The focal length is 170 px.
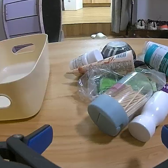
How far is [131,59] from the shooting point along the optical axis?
241mm

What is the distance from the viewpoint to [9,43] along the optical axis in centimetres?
35.2

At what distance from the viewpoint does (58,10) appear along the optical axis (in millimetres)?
1612

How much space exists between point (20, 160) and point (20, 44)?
329mm

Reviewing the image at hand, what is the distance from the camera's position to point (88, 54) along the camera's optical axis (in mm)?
291

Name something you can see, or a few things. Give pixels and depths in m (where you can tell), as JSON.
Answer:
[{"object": "small white bottle", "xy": [150, 116], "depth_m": 0.183}, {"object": "empty cream basket", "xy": [5, 80]}, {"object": "toothpick jar", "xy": [116, 107], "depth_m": 0.177}, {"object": "clear plastic bag", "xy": [88, 83]}, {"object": "shoe shelf", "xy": [167, 27], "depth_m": 1.696}]

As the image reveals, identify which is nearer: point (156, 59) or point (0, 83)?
point (0, 83)

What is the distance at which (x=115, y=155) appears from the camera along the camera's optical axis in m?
0.175

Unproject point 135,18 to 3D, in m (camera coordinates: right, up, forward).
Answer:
(0.624, 0.822, 1.882)

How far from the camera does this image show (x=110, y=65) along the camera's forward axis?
0.253 meters

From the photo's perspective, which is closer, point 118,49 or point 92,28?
point 118,49

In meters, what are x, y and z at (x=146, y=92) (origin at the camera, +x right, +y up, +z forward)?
(0.082, -0.011, 0.207)

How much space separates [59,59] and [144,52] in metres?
0.203

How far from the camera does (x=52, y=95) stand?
10.99 inches

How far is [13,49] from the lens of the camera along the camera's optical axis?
1.183 ft

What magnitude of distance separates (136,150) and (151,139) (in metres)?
0.026

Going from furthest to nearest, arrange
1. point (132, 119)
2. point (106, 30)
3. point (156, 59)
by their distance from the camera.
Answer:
point (106, 30), point (156, 59), point (132, 119)

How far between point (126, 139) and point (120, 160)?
3.2cm
